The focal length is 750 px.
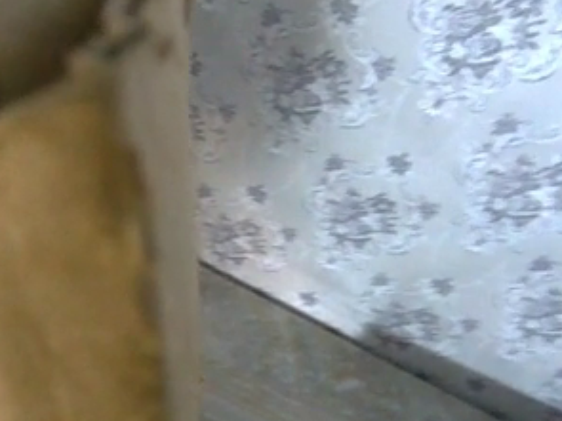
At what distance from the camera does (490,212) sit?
389 mm

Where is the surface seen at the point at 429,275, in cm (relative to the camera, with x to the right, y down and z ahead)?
(8.1, 3.7, 43.2)

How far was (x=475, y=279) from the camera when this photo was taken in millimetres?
423

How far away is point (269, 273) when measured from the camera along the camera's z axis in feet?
1.57

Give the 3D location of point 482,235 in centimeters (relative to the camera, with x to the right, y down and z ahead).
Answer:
(10.1, 1.3, 40.1)

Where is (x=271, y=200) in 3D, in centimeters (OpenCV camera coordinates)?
(-0.7, -0.5, 43.3)

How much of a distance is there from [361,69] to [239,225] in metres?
0.14

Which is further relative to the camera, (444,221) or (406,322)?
(406,322)

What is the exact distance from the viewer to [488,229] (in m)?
0.40

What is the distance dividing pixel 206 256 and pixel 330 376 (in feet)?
0.36

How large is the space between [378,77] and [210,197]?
135mm

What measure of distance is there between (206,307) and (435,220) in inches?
5.98

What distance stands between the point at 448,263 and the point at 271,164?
11.0 centimetres

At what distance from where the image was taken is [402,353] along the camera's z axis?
1.599ft

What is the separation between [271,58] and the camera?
368 mm

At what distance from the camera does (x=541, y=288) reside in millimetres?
413

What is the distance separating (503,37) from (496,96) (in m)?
0.03

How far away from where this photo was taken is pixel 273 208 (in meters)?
0.44

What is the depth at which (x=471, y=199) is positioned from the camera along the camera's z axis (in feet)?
1.27
